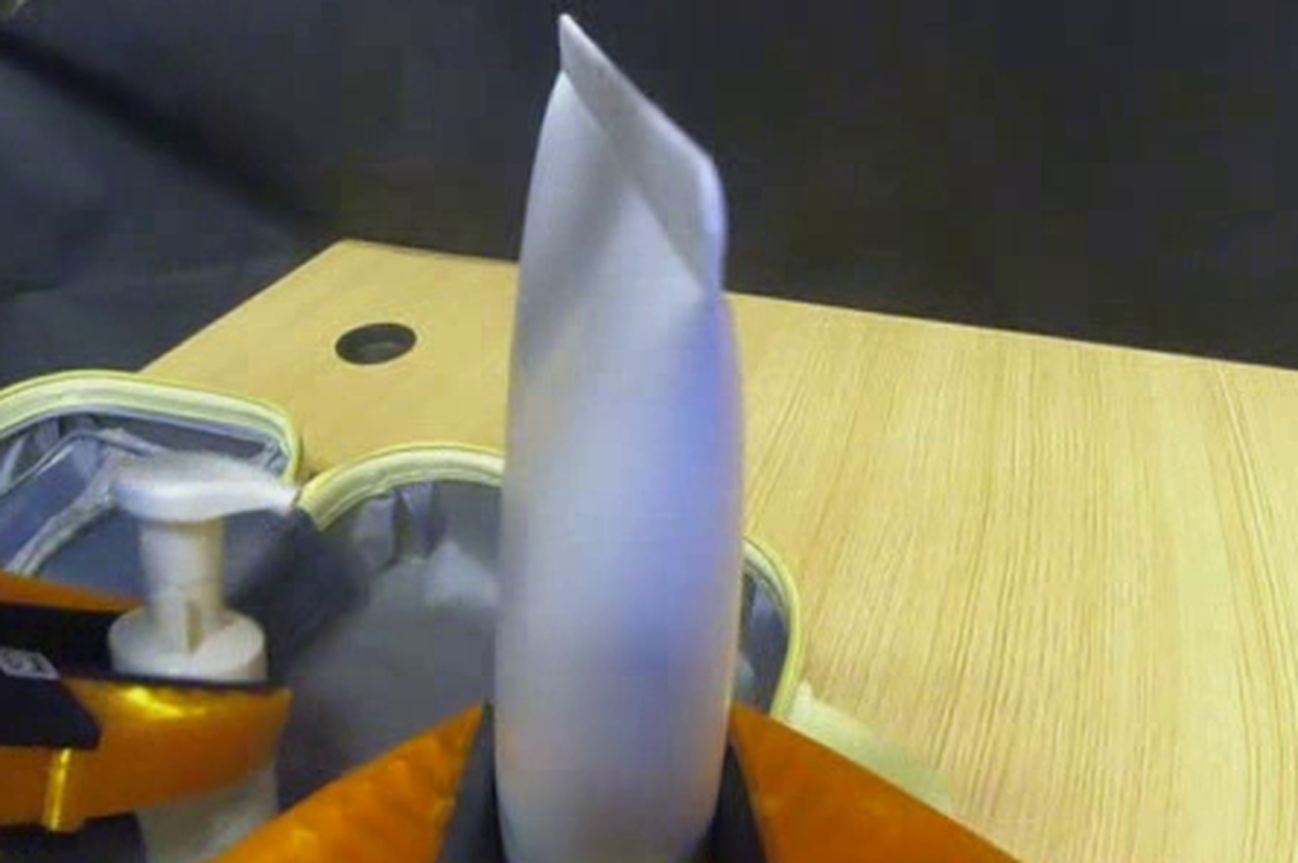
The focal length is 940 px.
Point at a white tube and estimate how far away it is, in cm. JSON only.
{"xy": [619, 517], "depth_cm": 9.8}
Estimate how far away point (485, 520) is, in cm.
39.3
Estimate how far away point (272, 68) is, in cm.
63.0
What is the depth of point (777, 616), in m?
0.303
